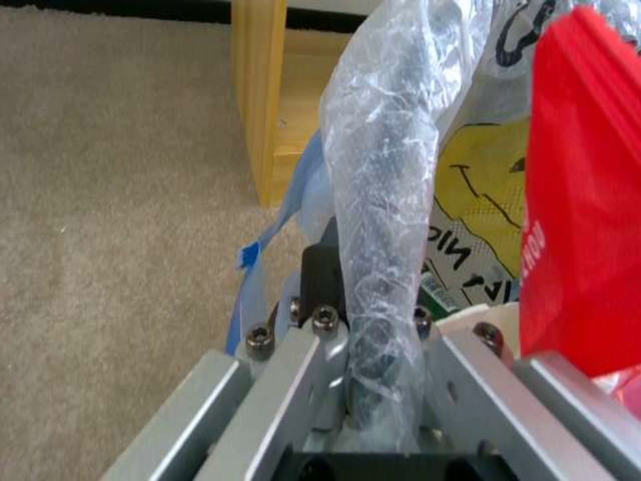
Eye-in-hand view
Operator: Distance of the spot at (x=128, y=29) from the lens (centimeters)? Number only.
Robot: 86.1
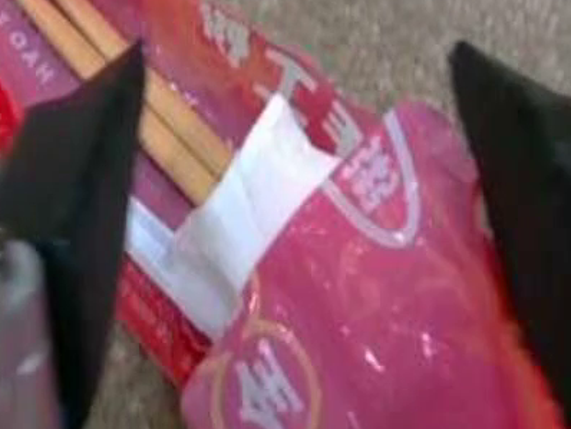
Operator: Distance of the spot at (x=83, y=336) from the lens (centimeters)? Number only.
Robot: 8.5
